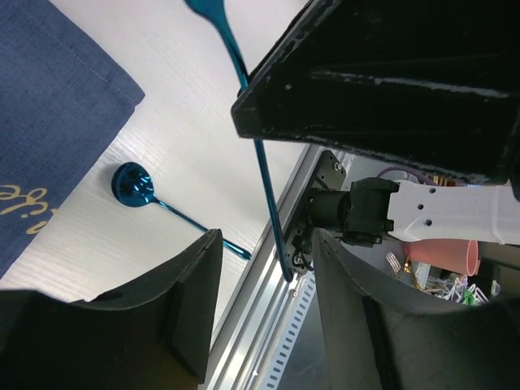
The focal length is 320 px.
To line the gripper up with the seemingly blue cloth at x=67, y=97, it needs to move 16.6 cm to the left.
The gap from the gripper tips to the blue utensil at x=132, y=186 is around 18.4 cm.
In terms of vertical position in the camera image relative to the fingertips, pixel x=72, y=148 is further up.
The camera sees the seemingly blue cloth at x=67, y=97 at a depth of 26.2 cm.
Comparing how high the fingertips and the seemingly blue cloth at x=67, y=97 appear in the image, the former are lower.
